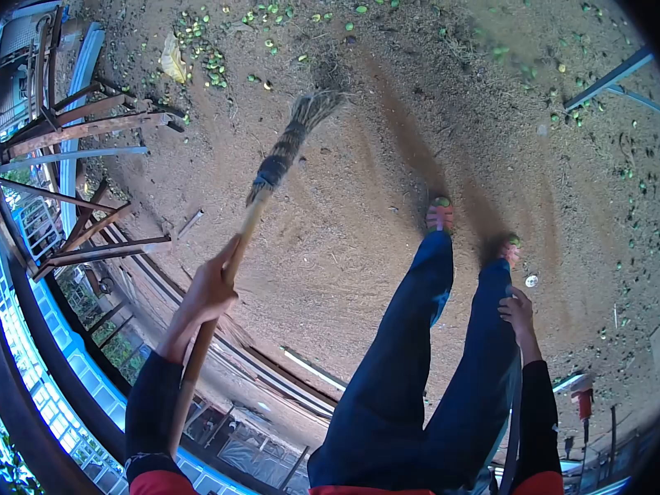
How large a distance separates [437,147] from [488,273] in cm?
49.0

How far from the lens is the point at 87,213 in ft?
4.674

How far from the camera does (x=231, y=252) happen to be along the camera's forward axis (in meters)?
0.411

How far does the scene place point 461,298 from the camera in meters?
1.006

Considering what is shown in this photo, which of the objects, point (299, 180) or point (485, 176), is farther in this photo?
point (299, 180)

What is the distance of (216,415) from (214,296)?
804.7 cm

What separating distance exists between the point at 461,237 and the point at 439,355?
0.737 meters

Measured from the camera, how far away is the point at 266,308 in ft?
5.433

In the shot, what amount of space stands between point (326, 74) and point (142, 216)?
77.65 inches

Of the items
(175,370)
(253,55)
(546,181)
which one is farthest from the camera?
(253,55)

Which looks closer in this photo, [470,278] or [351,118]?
[351,118]

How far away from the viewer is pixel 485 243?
0.837 meters

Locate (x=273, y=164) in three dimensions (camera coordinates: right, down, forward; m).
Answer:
(-0.120, -0.177, 0.512)

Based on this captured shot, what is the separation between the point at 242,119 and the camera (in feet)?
3.156

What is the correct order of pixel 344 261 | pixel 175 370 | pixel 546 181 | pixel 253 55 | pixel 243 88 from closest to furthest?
pixel 175 370
pixel 546 181
pixel 253 55
pixel 243 88
pixel 344 261

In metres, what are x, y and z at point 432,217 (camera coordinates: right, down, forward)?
(0.367, -0.105, 0.852)

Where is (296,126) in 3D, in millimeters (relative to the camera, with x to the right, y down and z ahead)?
(-82, -305, 582)

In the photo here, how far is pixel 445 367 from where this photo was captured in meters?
1.270

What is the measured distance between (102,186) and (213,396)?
4.974 m

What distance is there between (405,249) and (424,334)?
0.458 meters

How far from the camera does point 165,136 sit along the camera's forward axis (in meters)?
1.192

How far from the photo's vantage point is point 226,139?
1.057m
